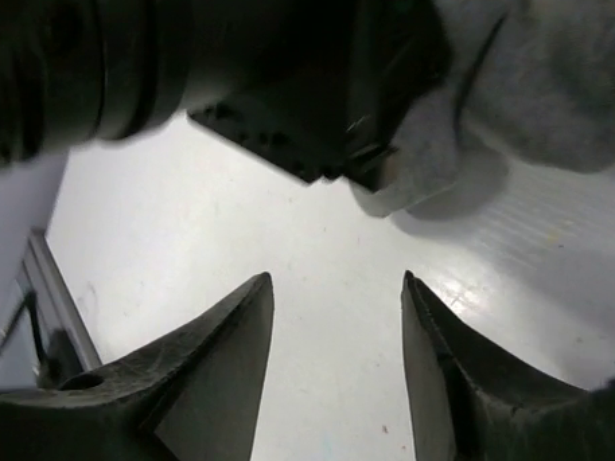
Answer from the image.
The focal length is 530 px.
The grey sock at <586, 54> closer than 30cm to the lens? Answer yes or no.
Yes.
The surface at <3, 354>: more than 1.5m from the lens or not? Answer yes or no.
No.
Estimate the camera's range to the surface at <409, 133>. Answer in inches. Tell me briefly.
From the lens, the surface at <409, 133> is about 7.4in away.
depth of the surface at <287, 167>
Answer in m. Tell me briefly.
The z-distance from the camera to the surface at <287, 167> is 0.137m.
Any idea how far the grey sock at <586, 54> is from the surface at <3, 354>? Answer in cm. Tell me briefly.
Straight-line distance, the grey sock at <586, 54> to the surface at <3, 354>: 73.1cm.
